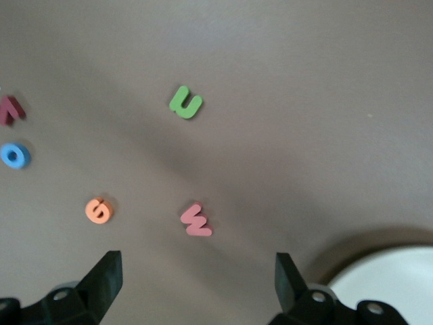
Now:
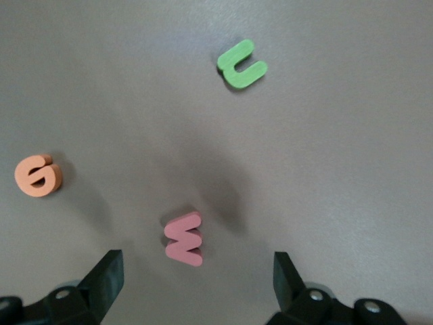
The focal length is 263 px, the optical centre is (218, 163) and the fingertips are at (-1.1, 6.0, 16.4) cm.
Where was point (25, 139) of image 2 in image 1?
[83, 192]
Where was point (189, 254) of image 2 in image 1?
[202, 229]
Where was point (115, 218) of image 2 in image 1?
[151, 221]
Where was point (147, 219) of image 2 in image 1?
[169, 215]
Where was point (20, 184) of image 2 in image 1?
[91, 218]
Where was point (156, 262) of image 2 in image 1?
[184, 240]
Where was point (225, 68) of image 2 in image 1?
[176, 108]
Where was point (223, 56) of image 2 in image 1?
[172, 101]
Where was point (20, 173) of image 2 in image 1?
[88, 212]
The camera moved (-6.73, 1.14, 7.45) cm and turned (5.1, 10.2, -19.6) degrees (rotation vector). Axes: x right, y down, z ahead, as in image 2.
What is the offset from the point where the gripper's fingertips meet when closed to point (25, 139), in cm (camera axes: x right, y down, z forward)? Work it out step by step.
Match in image 1: (83, 192)
Lens distortion: small
Corrected for the turn = (83, 192) rotated by (-5.1, -10.2, 19.6) degrees = (10, 159)
Disparity in y = 159 - 139 = 20 px
Pixels from centre = 159 - 163 = -4 px
Depth = (focal length * move down - pixels from centre * move ahead) / disparity = (263 * 1.14 - (-4) * 7.45) / 20 = (299.82 - (-29.8)) / 20 = 329.62 / 20 = 16.5 cm
Right of the camera: about -12.3 cm
Down from the camera: about -1.6 cm
From the fingertips = (right, down, depth) - fingertips = (-12.3, -1.6, 16.5) - (-1.1, 6.0, 16.4) = (-11.2, -7.6, 0.1) cm
Between the fingers? no
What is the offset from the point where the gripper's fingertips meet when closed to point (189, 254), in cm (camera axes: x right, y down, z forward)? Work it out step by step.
Match in image 1: (202, 229)
Lens distortion: small
Corrected for the turn = (202, 229) rotated by (-5.1, -10.2, 19.6) degrees = (127, 239)
Disparity in x = 127 - 189 = -62 px
Pixels from centre = 127 - 218 = -91 px
Depth = (focal length * move right - pixels from centre * move ahead) / disparity = (263 * (-6.73) - (-91) * 7.45) / (-62) = (-1769.99 - (-677.95)) / (-62) = -1092.04 / (-62) = 17.6 cm
Right of the camera = (x - centre x) * depth / focal length = (189 - 218) * 17.6 / 263 = -1.9 cm
Down from the camera = (y - centre y) * depth / focal length = (254 - 163) * 17.6 / 263 = 6.1 cm
From the fingertips = (right, down, depth) - fingertips = (-1.9, 6.1, 17.6) - (-1.1, 6.0, 16.4) = (-0.8, 0.1, 1.2) cm
Between the fingers? maybe
